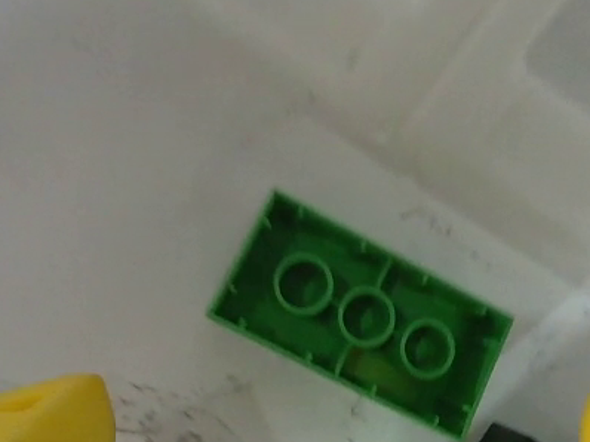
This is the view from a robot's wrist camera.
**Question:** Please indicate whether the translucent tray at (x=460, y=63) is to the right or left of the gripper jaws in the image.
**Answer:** Right

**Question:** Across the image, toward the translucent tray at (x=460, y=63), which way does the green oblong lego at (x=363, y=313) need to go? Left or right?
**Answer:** Right

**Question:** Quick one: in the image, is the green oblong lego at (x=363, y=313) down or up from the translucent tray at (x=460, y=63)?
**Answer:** Down

